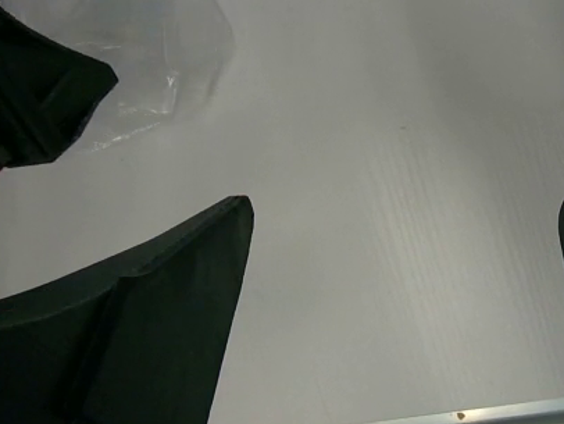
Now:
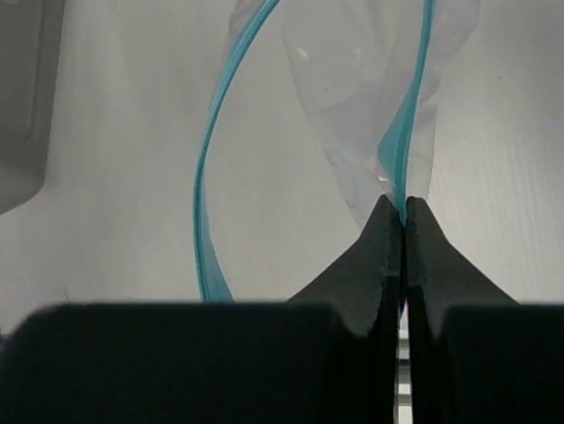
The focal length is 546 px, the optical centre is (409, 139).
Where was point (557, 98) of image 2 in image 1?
[467, 141]
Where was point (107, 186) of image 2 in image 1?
hidden
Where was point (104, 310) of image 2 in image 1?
on the gripper
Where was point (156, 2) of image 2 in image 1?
hidden
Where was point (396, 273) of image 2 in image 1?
on the gripper
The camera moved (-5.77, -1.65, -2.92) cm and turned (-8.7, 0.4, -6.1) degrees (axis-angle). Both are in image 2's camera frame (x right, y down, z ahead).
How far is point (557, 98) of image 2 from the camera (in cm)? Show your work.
Same point in image 1: (467, 141)
Lens distortion: small
Without the rotation = (467, 141) rotated by (8.7, -0.4, 6.1) degrees = (468, 64)
Disparity in x = 468 - 557 = -89 px
Pixels from centre = 468 - 409 = 59 px
Depth = (focal length × move right - pixels from centre × move ahead) / disparity = (546 × (-5.77) - 59 × (-2.92)) / (-89) = (-3150.42 - (-172.28)) / (-89) = -2978.14 / (-89) = 33.5 cm
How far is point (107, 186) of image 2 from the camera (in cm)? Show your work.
Same point in image 1: hidden, so can't triangulate
Depth by eye ≈ 47.6 cm
